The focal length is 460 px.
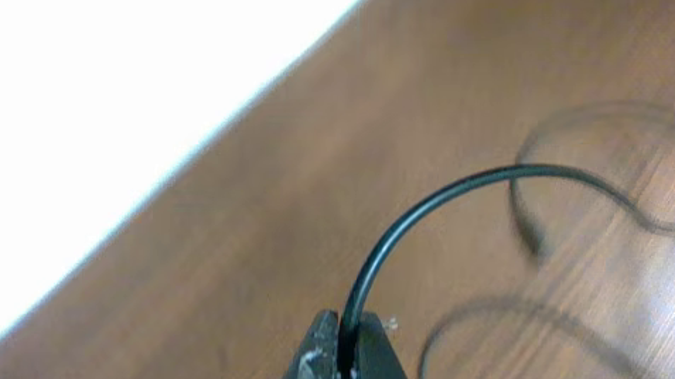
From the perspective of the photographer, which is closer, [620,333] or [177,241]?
[620,333]

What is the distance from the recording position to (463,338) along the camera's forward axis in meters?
0.402

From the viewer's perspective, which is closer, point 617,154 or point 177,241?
point 617,154

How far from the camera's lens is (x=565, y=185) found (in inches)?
17.58

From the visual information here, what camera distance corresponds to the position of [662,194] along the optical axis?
422 mm

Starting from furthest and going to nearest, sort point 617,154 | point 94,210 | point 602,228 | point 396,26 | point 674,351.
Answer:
point 396,26
point 94,210
point 617,154
point 602,228
point 674,351

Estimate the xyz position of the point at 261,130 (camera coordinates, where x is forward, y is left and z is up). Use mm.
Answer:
(562, 93, 72)

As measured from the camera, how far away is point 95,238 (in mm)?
525

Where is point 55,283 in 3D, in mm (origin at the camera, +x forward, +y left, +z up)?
(518, 308, -103)

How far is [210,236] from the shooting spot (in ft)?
1.662

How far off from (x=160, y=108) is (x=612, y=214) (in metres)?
0.466

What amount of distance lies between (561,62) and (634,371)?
0.333m

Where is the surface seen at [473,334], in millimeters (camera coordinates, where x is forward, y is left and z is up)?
(402, -119, -127)

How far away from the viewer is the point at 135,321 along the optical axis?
47.7cm

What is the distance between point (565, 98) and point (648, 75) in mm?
95

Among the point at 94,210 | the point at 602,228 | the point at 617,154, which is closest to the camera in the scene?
the point at 602,228

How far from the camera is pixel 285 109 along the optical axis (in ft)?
1.869

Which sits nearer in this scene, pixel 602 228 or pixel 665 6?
pixel 602 228

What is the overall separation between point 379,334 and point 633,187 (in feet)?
1.469

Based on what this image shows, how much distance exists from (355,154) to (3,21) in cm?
33.1

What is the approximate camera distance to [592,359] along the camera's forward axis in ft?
1.222

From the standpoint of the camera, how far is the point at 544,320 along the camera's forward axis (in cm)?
39.4

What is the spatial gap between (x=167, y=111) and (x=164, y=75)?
42mm
